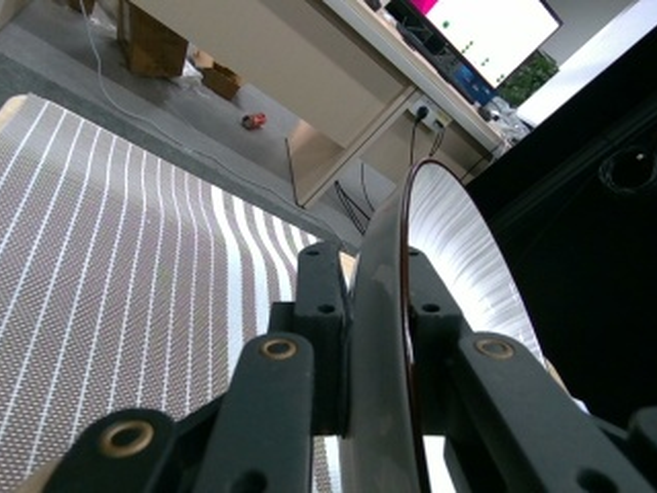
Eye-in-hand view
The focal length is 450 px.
point column 428, row 95 camera distance (m): 1.60
point column 85, row 212 ↔ point column 294, row 87 distance (m): 1.40
depth reading for point column 85, row 212 (m): 0.26
camera depth of point column 526, row 288 (m): 1.52
d_depth(point column 267, row 196, point column 72, row 126) (m): 1.47
depth reading for point column 210, row 134 (m): 1.81
point column 267, row 196 to point column 72, row 126 straight line (m): 1.48
